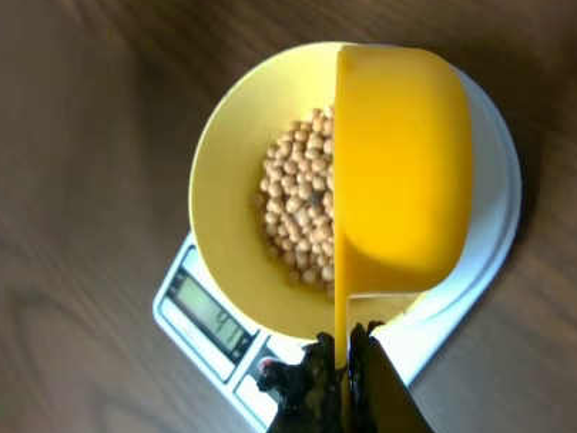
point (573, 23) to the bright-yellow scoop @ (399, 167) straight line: 0.190 m
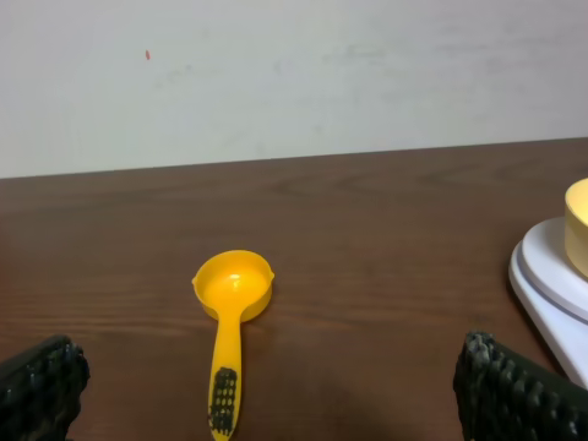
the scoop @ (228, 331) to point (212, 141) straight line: 0.372 m
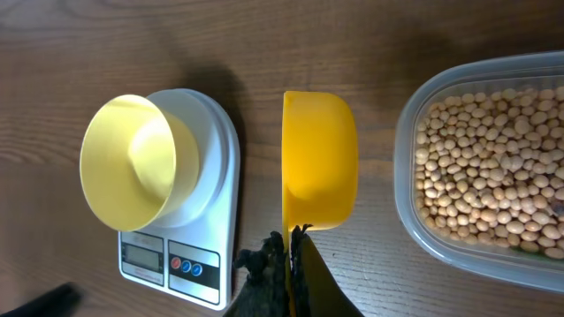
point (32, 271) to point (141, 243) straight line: 0.259 m
